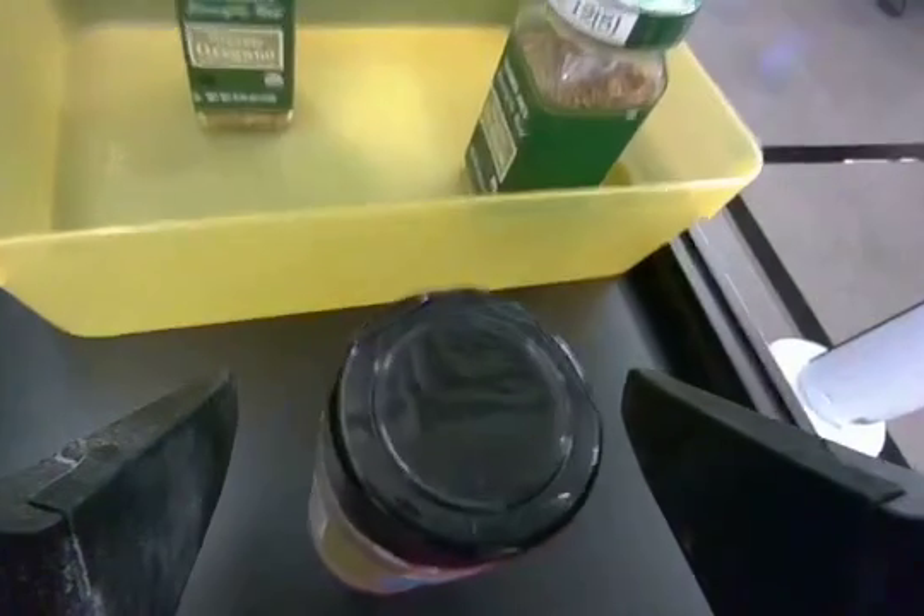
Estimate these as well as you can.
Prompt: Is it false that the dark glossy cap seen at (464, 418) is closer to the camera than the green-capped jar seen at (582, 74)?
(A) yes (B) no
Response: B

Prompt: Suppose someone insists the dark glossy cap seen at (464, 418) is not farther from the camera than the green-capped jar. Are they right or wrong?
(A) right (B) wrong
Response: A

